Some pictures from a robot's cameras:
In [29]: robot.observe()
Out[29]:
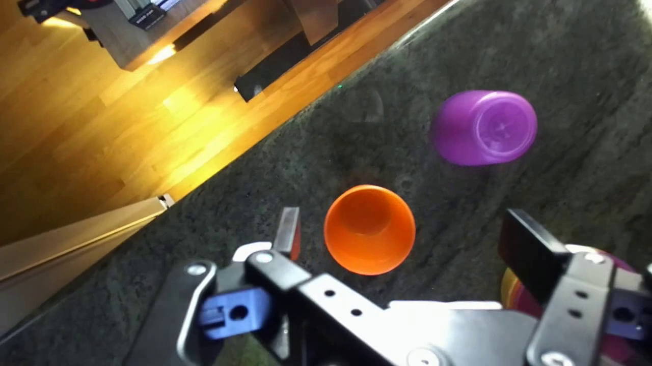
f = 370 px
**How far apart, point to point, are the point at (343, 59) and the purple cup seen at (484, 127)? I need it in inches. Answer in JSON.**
{"answer_in": 42.4}

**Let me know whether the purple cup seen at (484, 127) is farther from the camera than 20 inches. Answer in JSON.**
{"answer": false}

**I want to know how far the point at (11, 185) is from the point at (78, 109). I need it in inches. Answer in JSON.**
{"answer_in": 15.8}

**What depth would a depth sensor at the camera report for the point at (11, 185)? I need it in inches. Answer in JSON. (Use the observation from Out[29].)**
{"answer_in": 55.7}

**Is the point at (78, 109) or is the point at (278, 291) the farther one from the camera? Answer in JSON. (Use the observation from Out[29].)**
{"answer": "point at (78, 109)"}

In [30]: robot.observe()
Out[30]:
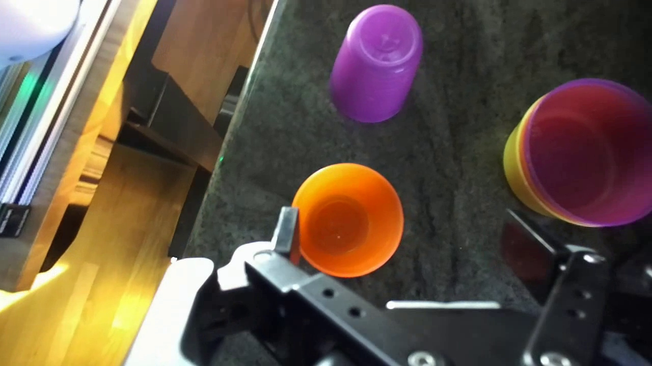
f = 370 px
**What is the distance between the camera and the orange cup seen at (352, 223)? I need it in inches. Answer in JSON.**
{"answer_in": 13.1}

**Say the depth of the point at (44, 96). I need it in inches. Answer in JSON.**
{"answer_in": 16.5}

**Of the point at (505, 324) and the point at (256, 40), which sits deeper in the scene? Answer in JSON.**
{"answer": "point at (256, 40)"}

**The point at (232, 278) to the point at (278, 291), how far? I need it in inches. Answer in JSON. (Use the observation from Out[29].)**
{"answer_in": 0.8}

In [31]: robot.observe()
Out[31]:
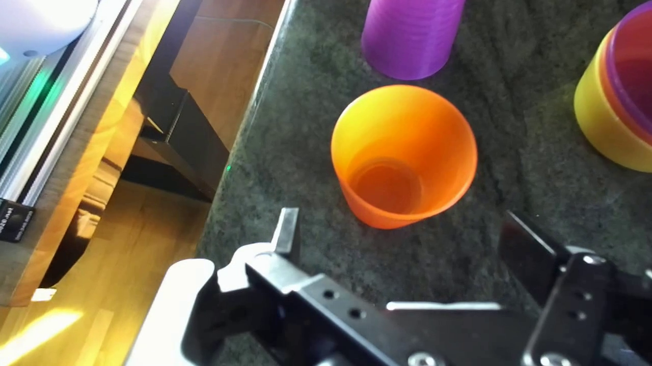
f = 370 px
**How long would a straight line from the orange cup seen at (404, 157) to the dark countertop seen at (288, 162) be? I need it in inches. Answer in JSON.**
{"answer_in": 3.4}

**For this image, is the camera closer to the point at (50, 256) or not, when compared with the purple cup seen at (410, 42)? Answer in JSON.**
{"answer": false}

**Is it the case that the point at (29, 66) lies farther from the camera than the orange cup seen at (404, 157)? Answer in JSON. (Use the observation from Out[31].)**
{"answer": true}

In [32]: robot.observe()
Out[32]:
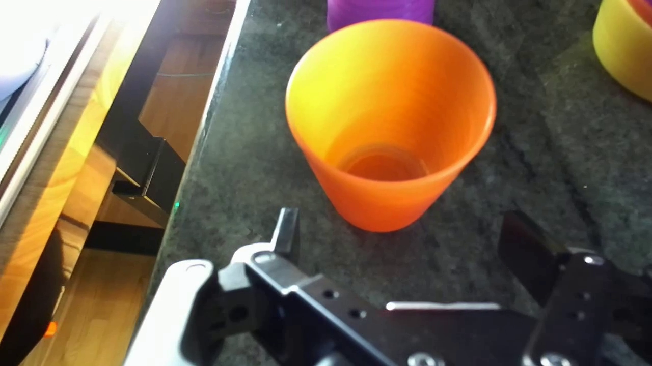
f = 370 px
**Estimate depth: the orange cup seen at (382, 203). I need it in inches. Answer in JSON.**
{"answer_in": 5.5}

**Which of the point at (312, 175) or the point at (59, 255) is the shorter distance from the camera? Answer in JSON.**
{"answer": "point at (312, 175)"}

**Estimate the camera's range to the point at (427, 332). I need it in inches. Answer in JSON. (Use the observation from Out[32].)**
{"answer_in": 3.3}

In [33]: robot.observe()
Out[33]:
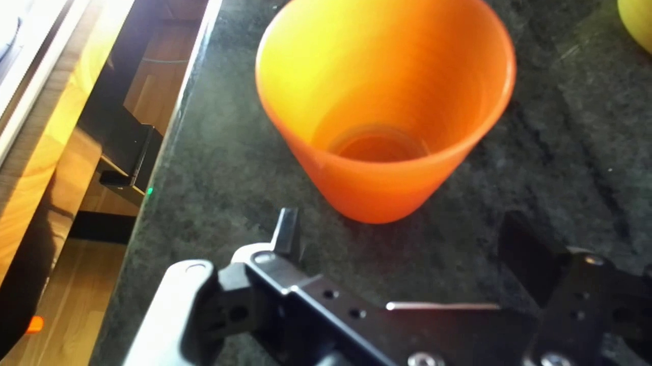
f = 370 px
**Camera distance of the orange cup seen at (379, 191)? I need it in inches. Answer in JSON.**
{"answer_in": 4.5}

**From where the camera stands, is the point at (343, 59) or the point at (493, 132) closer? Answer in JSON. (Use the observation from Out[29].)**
{"answer": "point at (493, 132)"}

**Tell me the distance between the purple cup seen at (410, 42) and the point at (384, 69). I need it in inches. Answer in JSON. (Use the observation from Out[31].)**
{"answer_in": 1.4}

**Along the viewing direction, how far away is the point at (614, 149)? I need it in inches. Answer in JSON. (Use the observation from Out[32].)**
{"answer_in": 8.5}

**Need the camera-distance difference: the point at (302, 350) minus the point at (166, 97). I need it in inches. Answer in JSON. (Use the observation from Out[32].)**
{"answer_in": -50.7}

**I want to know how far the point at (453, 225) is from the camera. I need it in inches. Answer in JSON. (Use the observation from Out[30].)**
{"answer_in": 13.4}

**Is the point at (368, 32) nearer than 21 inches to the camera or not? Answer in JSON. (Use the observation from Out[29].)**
{"answer": false}

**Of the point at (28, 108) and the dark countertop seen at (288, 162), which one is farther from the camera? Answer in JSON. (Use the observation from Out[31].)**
{"answer": "point at (28, 108)"}

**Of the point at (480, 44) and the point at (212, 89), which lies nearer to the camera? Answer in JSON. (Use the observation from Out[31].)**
{"answer": "point at (480, 44)"}

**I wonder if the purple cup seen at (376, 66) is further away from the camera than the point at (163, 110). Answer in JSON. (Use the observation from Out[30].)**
{"answer": false}

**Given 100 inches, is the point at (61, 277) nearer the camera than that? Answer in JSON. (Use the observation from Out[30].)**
{"answer": true}

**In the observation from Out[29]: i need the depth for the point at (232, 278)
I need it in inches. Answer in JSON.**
{"answer_in": 4.5}

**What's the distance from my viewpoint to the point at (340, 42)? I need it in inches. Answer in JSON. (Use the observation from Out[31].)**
{"answer_in": 12.6}

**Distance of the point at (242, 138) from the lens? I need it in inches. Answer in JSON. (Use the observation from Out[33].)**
{"answer_in": 8.1}

